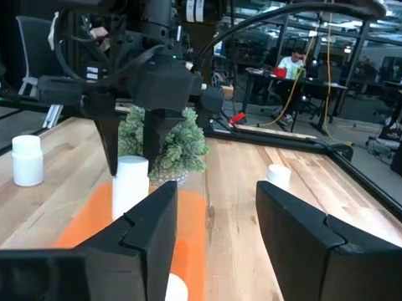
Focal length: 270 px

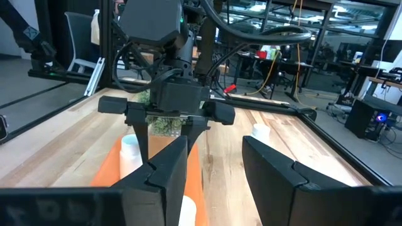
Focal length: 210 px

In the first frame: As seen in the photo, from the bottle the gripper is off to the right.
